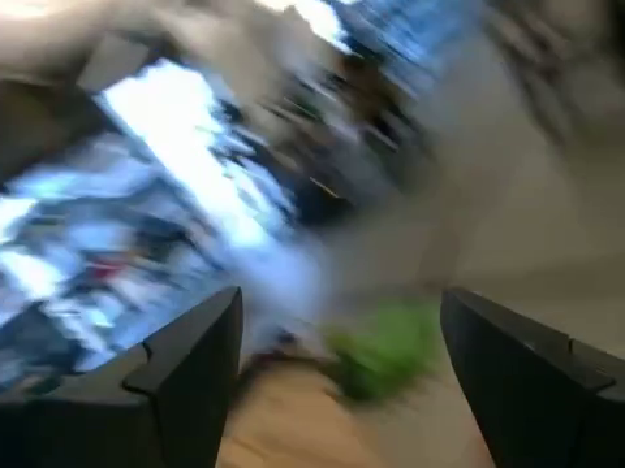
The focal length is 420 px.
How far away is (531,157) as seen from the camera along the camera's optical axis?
259.0 cm

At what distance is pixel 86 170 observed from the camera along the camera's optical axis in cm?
358.8

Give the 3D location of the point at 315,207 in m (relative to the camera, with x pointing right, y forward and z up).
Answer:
(0.028, 3.776, 0.237)

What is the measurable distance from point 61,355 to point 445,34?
4292 millimetres

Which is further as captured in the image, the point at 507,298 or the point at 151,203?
the point at 151,203

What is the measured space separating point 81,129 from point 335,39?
2250mm

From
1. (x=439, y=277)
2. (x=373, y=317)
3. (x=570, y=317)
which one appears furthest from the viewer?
(x=439, y=277)

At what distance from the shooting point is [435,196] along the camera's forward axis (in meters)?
2.992

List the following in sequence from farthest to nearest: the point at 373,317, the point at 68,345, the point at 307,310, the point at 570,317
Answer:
1. the point at 68,345
2. the point at 307,310
3. the point at 570,317
4. the point at 373,317

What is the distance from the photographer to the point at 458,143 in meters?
3.495

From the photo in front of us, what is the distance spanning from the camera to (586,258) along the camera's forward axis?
169.1 centimetres

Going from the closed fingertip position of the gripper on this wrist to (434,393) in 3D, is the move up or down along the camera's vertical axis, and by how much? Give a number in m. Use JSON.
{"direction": "down", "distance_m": 0.130}

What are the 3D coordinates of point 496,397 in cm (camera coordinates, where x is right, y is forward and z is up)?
(3.6, 8.3, -3.2)

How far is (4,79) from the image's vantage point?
10.493ft

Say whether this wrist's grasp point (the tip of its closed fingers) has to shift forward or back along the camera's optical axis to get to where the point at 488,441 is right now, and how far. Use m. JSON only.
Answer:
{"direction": "back", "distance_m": 0.023}

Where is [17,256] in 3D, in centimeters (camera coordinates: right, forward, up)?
(-245.6, 351.2, -19.0)

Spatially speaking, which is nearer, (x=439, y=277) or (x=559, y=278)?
(x=559, y=278)

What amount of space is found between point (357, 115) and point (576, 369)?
3.749m

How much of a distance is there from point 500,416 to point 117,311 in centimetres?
412.8

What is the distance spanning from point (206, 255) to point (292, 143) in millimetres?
1268

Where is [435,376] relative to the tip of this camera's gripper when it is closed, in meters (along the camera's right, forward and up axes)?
(0.104, 0.285, -0.115)

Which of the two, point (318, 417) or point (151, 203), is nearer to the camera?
point (318, 417)

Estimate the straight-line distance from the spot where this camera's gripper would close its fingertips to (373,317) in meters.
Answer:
0.320

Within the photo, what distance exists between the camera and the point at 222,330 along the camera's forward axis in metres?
0.084

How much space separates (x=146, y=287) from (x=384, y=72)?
9.197 ft

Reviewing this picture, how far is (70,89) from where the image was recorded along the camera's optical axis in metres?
3.458

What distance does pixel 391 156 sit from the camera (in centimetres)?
372.0
